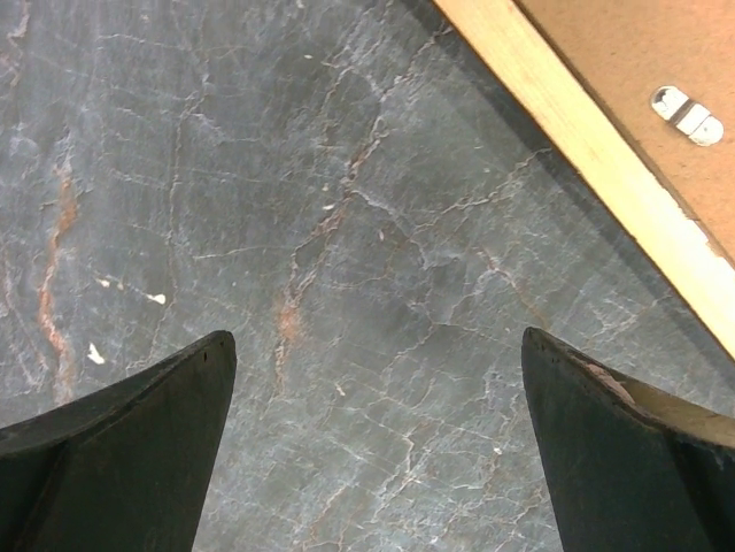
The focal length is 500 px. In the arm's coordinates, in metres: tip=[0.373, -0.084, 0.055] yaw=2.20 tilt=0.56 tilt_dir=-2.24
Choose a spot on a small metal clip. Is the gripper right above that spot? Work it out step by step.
Small metal clip: at (687, 114)
Spot straight below the gripper: (395, 287)
Error right in the picture ≈ 0.086 m
Error up in the picture ≈ 0.064 m
Picture right, in the arm's axes = (cos(yaw), sin(yaw)) = (cos(2.20), sin(2.20)) = (-0.589, 0.808)
Picture up, in the arm's axes = (-sin(yaw), cos(yaw)) = (-0.808, -0.589)
Move = error right · picture right + error up · picture up = 0.086 · (-0.589, 0.808) + 0.064 · (-0.808, -0.589) = (-0.102, 0.032) m
Target = tip + move = (0.373, -0.084) + (-0.102, 0.032) = (0.271, -0.052) m
Length of the move = √((-0.102)² + 0.032²) = 0.107 m
Lined up (within 0.02 m)? 0.107 ≥ 0.02, so no
